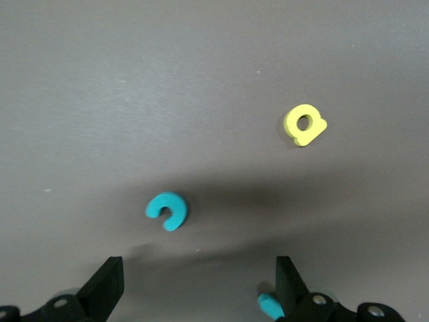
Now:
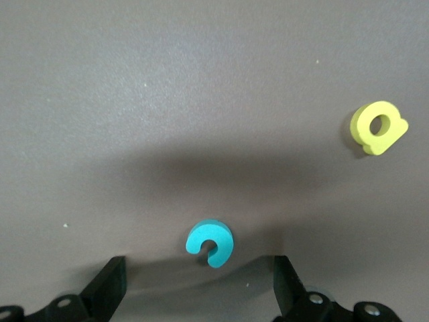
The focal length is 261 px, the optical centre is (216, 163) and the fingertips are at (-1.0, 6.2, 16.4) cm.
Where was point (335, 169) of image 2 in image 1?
[272, 157]
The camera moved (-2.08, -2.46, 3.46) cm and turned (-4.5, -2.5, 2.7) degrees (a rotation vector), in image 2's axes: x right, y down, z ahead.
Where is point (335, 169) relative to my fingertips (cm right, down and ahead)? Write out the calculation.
In image 1: (272, 157)
Lens distortion: small
Without the rotation = (272, 157) rotated by (4.5, 2.5, -2.7) degrees = (284, 133)
Shift in x = 284 − 335 = -51 px
Pixels from centre = 284 − 216 = 68 px
Depth = (focal length × move right − pixels from centre × move ahead) ÷ shift = (261 × (-2.08) − 68 × 3.46) ÷ (-51) = (-542.88 − 235.28) ÷ (-51) = -778.16 ÷ (-51) = 15.3 cm
Right of the camera = (x − centre x) × depth ÷ focal length = (335 − 216) × 15.3 ÷ 261 = 7.0 cm
Down from the camera = (y − centre y) × depth ÷ focal length = (169 − 163) × 15.3 ÷ 261 = 0.4 cm
From the fingertips = (right, down, depth) − fingertips = (7.0, 0.4, 15.3) − (-1.0, 6.2, 16.4) = (8.0, -5.8, -1.1) cm
Between the fingers? no
